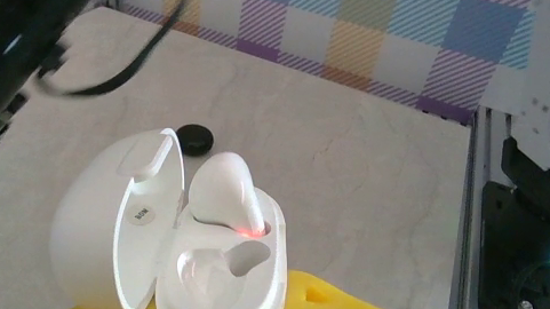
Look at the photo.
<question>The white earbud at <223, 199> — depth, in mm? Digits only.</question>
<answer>85</answer>
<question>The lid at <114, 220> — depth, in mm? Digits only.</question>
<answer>63</answer>
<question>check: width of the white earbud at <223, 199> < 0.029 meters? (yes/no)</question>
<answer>yes</answer>
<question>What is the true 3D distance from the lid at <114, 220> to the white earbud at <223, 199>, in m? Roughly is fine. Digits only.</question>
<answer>0.03</answer>
